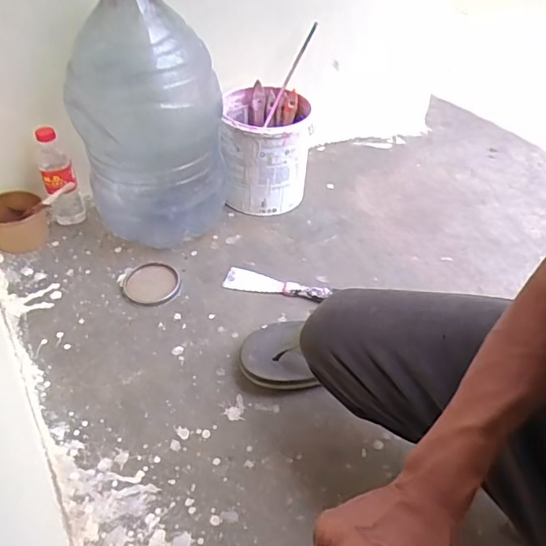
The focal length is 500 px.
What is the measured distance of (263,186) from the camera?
949 millimetres

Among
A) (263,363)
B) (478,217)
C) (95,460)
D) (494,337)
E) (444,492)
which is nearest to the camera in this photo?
(444,492)

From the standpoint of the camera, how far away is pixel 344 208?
3.325 feet

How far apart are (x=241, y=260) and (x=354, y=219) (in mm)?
248

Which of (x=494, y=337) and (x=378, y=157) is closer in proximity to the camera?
(x=494, y=337)

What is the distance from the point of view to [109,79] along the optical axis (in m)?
0.70

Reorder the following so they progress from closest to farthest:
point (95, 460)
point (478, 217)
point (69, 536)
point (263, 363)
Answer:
point (69, 536)
point (95, 460)
point (263, 363)
point (478, 217)

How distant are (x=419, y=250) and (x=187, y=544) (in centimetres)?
63.3

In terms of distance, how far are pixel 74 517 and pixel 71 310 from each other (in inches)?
13.04

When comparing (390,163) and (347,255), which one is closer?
(347,255)

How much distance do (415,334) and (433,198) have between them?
2.105ft

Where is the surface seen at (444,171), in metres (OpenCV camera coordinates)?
(0.387, -0.230, 1.139)

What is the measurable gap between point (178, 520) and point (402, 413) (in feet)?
0.98

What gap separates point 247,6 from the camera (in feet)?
3.08

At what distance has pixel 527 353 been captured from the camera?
0.36 metres

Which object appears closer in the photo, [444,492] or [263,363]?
[444,492]

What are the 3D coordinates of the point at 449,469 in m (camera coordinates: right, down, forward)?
(0.120, 0.133, 0.341)

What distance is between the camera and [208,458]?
0.65 meters

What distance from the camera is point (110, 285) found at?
850 millimetres

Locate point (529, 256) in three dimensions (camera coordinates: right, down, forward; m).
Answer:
(0.475, -0.030, 0.933)

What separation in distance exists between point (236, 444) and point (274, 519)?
0.11 metres

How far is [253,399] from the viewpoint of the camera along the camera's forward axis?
0.71 m

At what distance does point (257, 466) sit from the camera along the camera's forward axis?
64.4cm
